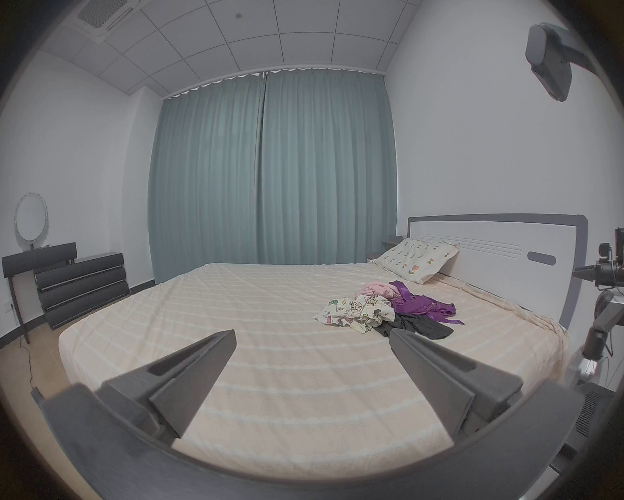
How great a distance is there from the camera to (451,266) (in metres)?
0.961

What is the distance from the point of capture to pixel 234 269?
1.368 m

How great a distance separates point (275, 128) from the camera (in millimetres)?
1696

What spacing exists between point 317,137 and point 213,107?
1.505 meters

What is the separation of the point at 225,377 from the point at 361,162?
2.102 m

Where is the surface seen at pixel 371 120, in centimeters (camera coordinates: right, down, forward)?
(73.5, -156.7, 167.4)

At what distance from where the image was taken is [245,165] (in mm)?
1760

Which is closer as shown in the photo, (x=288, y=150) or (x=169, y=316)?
(x=169, y=316)

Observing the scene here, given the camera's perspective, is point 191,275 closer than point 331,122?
Yes

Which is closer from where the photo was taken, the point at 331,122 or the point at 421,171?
the point at 421,171

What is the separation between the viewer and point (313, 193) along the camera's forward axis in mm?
1814

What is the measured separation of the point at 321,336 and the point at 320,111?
2264mm

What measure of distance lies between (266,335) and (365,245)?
5.413ft

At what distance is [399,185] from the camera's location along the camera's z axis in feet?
5.652

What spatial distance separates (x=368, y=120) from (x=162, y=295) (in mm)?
2544

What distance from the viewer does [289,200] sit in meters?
1.823

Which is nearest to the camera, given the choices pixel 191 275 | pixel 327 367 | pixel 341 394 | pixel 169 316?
pixel 341 394

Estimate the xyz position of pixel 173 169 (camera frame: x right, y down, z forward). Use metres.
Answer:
(-1.841, -1.076, 1.729)

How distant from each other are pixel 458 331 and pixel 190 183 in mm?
2711

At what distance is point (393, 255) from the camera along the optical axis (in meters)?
1.383

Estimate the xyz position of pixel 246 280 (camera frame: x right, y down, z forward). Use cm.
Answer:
(-43.7, 20.7, 108.8)

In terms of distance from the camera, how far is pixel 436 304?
0.619m

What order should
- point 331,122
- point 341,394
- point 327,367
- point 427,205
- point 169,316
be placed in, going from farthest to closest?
point 331,122 → point 427,205 → point 169,316 → point 327,367 → point 341,394
